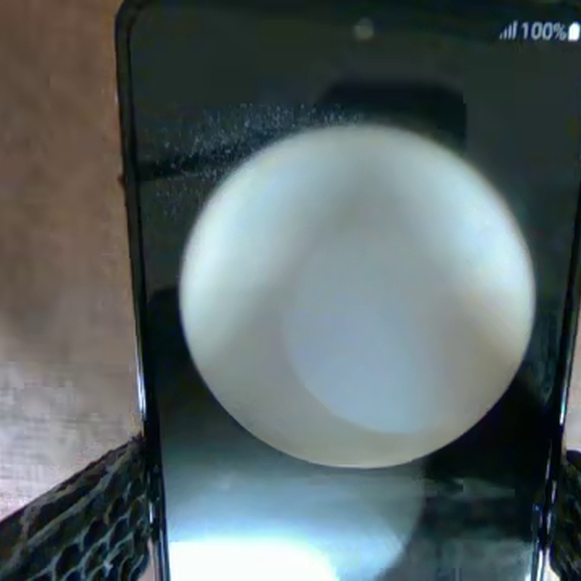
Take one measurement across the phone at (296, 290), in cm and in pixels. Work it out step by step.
Actual size ≈ 7.5 cm
Edge pixels: (134, 290), (580, 290)
Size in pixels = 580 - 134 = 446 px
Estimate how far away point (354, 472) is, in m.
0.093
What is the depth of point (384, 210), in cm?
8.2
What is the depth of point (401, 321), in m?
0.086
